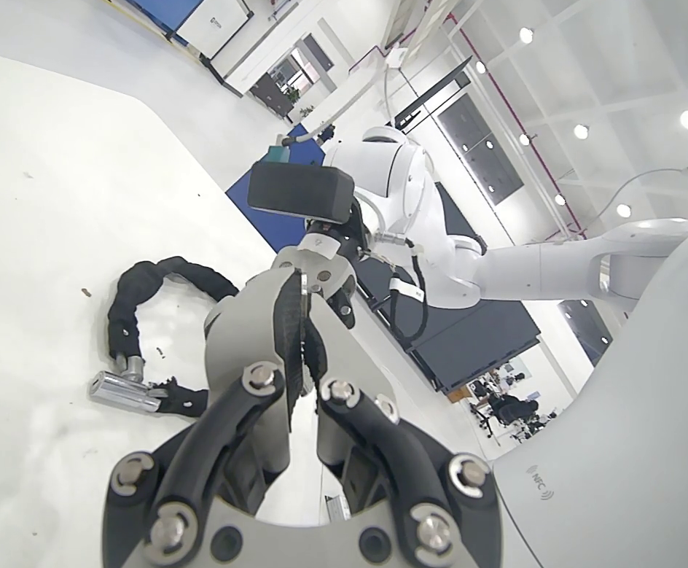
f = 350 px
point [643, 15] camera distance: 11.2 feet
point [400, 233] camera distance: 1.3 feet
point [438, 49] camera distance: 20.8 feet
